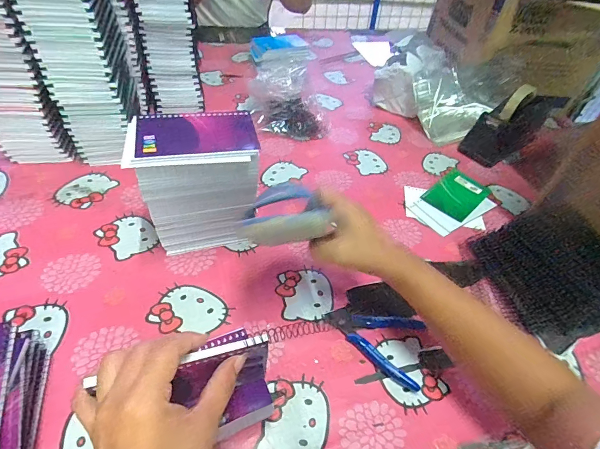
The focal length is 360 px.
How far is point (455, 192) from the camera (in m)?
0.64
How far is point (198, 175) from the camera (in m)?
0.42
